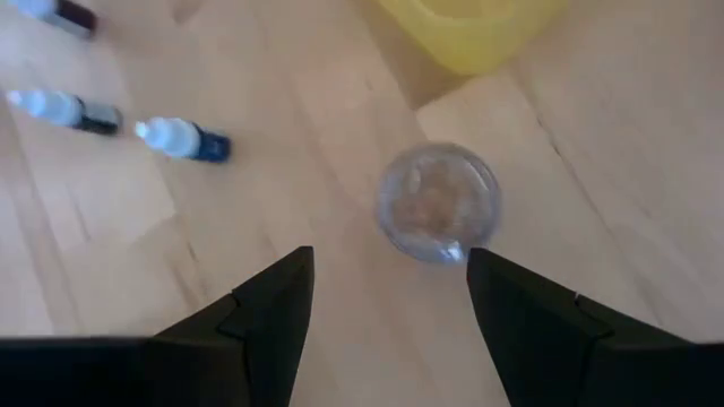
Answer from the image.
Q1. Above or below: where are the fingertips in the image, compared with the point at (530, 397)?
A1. Above.

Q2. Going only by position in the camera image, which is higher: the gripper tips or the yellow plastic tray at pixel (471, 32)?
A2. The yellow plastic tray at pixel (471, 32).

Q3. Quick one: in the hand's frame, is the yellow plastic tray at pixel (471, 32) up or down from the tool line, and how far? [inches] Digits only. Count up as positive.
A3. 2.6

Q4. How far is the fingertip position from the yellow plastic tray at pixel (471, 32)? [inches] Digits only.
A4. 3.0

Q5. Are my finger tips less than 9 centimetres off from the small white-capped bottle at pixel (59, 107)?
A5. Nope.

